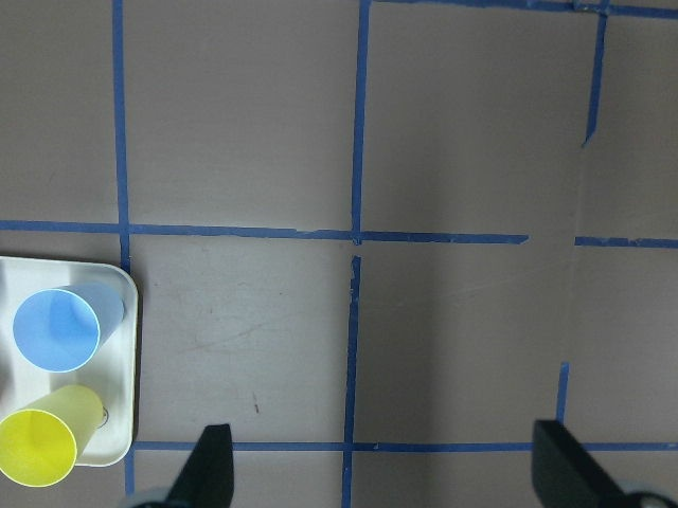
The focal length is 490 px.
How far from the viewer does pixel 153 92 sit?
489mm

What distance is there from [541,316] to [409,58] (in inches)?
12.26

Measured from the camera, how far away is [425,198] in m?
0.518

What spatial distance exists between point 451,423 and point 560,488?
1.488 ft

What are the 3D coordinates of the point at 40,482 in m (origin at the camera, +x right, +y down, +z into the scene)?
(-0.278, 0.209, 0.451)

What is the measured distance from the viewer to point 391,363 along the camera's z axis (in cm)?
54.2

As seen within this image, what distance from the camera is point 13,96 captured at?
48.3cm

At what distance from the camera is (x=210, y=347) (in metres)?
0.529

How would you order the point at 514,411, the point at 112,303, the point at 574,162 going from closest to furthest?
the point at 112,303 → the point at 574,162 → the point at 514,411

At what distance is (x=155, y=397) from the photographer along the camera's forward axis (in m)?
0.533

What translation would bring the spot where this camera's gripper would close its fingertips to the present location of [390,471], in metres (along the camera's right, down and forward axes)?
(0.043, 0.188, 0.399)

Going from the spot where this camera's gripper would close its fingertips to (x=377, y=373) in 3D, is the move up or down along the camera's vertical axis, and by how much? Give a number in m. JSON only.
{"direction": "down", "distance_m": 0.072}

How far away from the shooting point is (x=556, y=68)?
506mm

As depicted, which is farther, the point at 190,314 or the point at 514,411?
the point at 514,411

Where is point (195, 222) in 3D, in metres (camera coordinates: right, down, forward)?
(-0.152, -0.034, 0.509)

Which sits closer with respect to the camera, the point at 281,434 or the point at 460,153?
the point at 460,153

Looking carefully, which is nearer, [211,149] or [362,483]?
[211,149]

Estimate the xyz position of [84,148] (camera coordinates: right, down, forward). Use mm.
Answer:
(-259, -108, 493)

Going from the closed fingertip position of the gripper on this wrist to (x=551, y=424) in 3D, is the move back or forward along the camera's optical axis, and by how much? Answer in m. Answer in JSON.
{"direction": "back", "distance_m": 0.022}

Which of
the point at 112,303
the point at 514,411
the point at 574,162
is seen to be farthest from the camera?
the point at 514,411

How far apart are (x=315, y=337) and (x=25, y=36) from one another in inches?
16.34

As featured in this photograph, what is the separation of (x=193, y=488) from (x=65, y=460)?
45.2 centimetres

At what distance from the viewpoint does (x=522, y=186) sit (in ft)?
1.711

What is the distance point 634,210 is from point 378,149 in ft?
0.938

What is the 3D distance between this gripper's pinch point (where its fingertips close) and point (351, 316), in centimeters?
37.2

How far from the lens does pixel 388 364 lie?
54.1 cm

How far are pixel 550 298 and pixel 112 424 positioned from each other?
497 millimetres
